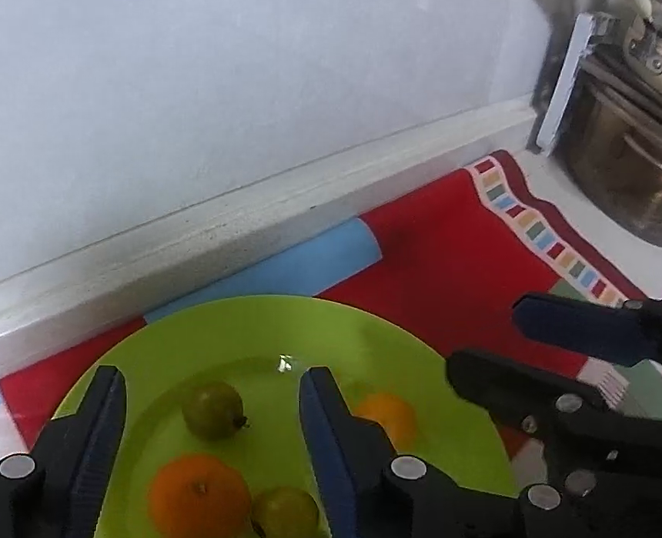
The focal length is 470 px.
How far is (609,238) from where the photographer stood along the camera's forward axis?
0.397m

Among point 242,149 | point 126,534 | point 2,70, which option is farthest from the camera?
point 242,149

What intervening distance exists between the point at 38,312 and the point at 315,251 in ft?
0.534

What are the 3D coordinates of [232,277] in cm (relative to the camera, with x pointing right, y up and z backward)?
(-5.5, -0.5, -26.1)

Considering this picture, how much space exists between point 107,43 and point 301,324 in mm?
164

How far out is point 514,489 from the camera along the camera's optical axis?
0.197 metres

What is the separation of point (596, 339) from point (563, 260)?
0.237m

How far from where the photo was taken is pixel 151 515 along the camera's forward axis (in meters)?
0.157

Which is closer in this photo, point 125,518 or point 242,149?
point 125,518

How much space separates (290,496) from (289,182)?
17.1 cm

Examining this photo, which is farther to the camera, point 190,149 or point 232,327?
point 232,327

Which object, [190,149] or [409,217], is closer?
[190,149]

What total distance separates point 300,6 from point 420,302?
0.182 m

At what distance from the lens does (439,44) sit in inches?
11.42

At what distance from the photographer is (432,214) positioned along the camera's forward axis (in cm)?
34.2

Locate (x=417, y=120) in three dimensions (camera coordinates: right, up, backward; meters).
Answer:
(0.067, 0.106, -0.331)

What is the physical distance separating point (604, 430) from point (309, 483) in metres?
0.142

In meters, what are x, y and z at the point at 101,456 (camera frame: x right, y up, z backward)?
(-0.044, -0.039, -0.082)

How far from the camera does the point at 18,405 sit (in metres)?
0.182

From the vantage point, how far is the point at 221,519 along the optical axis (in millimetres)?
158

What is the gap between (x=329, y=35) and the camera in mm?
221

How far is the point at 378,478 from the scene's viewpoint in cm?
8.1

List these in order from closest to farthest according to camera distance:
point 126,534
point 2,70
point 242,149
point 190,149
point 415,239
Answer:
point 2,70, point 126,534, point 190,149, point 242,149, point 415,239
